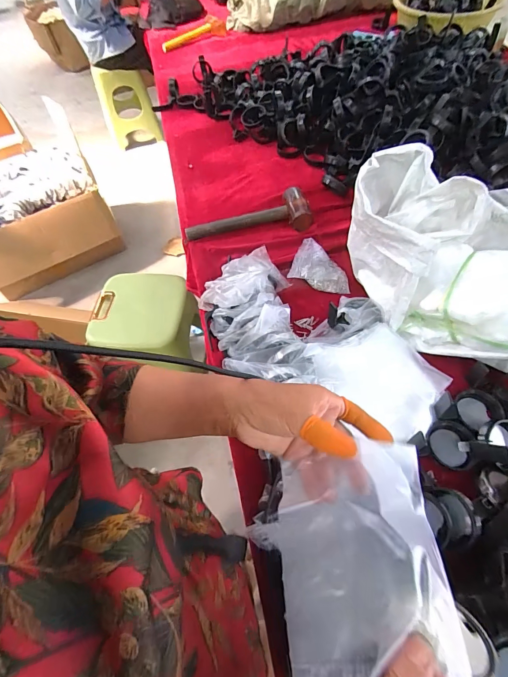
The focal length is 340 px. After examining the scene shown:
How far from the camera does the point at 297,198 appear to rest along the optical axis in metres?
0.781

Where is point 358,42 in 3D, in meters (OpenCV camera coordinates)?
(0.317, -0.896, 1.026)

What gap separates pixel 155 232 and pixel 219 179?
44.29 inches

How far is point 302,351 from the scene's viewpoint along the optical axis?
54.1cm

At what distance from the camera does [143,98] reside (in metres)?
2.281

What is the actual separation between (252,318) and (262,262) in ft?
0.392

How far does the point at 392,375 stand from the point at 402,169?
40.6cm

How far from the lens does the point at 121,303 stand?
1.118m

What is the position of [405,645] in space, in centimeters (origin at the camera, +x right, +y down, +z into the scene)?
(10.3, 20.9, 23.0)

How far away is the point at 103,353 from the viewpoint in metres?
0.208

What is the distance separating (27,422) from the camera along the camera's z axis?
187mm

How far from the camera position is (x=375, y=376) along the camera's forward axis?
22.52 inches

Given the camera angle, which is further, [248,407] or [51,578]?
[248,407]

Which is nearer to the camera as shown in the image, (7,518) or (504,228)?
(7,518)

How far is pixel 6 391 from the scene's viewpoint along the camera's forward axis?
0.611 feet

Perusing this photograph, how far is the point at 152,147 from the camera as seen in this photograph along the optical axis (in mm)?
2496

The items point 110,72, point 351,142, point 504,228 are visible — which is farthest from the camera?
point 110,72

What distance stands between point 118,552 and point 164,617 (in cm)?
6.4

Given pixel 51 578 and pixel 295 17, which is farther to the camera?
pixel 295 17

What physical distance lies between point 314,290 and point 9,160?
1.823 metres

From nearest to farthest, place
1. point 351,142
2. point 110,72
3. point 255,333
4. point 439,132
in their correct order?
point 255,333, point 439,132, point 351,142, point 110,72

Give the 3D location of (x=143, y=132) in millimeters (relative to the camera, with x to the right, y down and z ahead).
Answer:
(-774, -1454, 2388)

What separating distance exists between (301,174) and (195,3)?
1.522 m
